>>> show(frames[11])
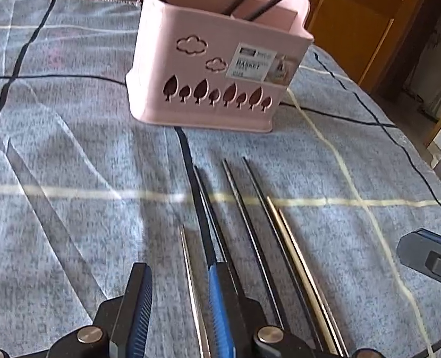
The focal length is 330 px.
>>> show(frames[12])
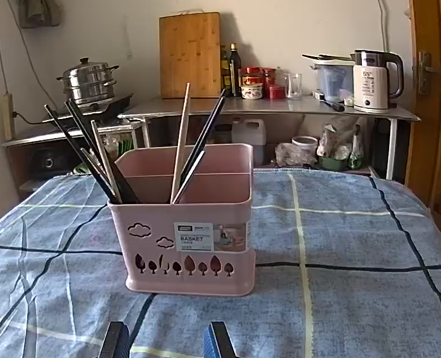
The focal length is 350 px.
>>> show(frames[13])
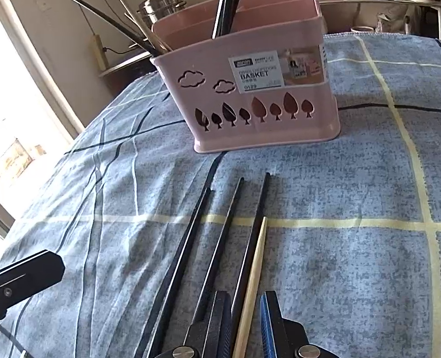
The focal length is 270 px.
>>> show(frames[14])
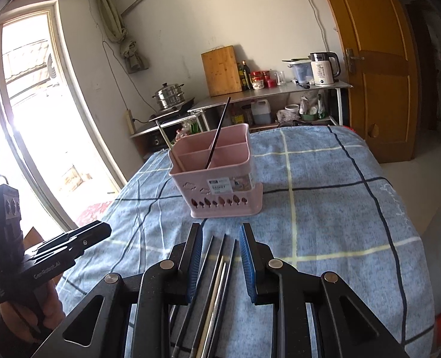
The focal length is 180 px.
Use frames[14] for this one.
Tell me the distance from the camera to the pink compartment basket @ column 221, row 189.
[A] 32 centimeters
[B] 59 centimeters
A

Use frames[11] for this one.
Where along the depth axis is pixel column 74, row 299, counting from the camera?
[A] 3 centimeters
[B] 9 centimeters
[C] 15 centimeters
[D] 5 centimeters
C

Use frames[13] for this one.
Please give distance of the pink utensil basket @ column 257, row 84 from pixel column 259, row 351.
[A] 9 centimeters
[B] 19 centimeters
B

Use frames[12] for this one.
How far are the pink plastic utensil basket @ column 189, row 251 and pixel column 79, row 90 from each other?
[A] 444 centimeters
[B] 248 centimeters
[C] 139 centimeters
C

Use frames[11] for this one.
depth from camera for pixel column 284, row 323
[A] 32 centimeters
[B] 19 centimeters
B

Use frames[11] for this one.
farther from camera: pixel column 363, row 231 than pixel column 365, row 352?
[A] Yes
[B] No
A

